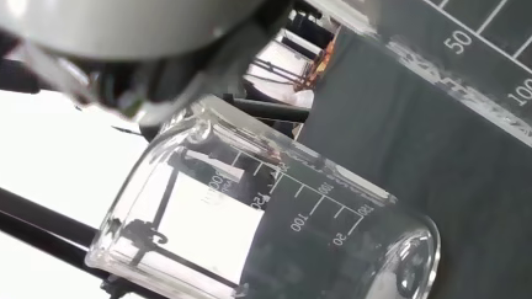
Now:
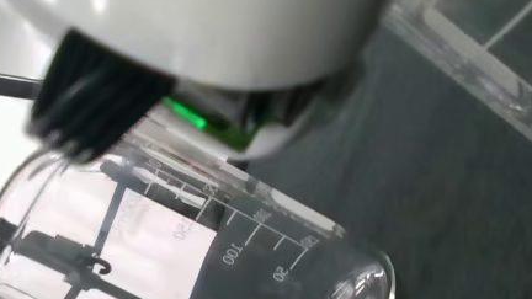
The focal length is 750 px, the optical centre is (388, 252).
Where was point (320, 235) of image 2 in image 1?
[375, 204]
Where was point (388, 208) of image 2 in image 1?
[429, 183]
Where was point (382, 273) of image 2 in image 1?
[428, 236]
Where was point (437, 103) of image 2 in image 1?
hidden
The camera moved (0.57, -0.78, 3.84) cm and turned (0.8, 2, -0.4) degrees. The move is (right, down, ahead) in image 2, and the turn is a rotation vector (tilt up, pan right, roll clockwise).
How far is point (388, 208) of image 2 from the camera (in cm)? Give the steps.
Match in image 1: (429, 183)
Lens distortion: small
Without the rotation = (429, 183) rotated by (-0.8, -2, 0.4) degrees = (403, 194)
Disparity in x = 403 - 388 = 15 px
Pixels from centre = 403 - 388 = 15 px
Depth = (focal length · move right - pixels from centre · move ahead) / disparity = (750 · 0.57 - 15 · 3.84) / 15 = (427.5 - 57.6) / 15 = 369.9 / 15 = 24.7 cm
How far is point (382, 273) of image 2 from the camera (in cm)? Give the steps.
Match in image 1: (428, 236)
Lens distortion: small
Without the rotation = (428, 236) rotated by (-0.8, -2, 0.4) degrees = (402, 247)
Disparity in y = 247 - 273 = -26 px
Pixels from centre = 247 - 252 = -5 px
Depth = (focal length · move down - pixels from centre · move ahead) / disparity = (750 · (-0.78) - (-5) · 3.84) / (-26) = (-585 - (-19.2)) / (-26) = -565.8 / (-26) = 21.8 cm
